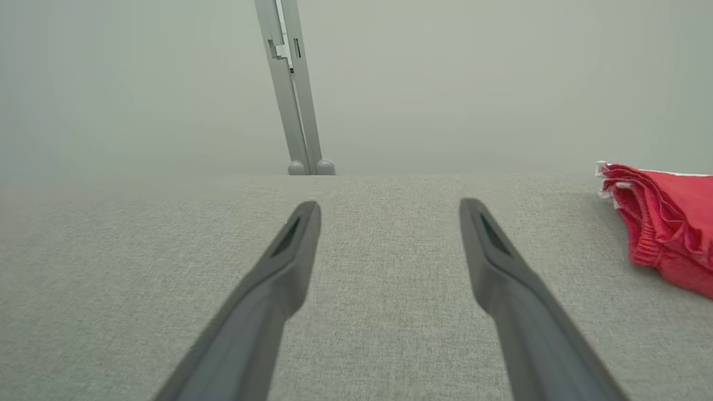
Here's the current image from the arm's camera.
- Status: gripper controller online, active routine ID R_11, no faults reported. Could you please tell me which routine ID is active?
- Routine ID R_11
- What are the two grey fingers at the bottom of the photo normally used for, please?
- They are normally used for grasping and picking up objects.
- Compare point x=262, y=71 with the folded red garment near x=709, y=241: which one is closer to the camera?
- the folded red garment near x=709, y=241
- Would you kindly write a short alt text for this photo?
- Two open grey gripper fingers reach over a grey textured surface, with folded red fabric at the right edge.
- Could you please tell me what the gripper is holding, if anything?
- The gripper isn't holding anything; its fingers are open and empty.
